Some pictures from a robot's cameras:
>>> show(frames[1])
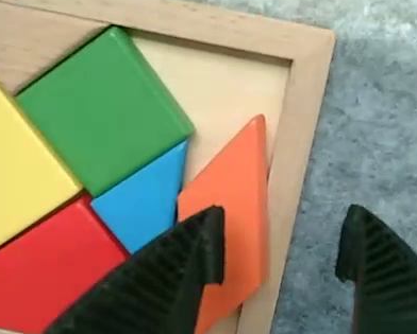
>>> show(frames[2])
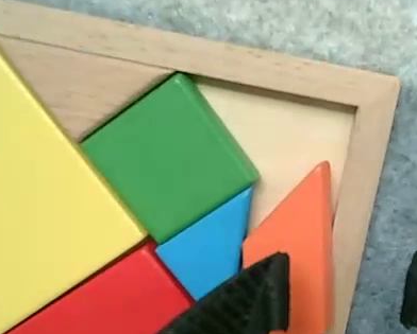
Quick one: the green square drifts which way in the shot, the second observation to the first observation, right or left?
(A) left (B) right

A

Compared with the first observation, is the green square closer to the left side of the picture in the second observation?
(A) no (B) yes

A

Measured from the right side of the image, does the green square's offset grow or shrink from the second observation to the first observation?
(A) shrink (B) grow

B

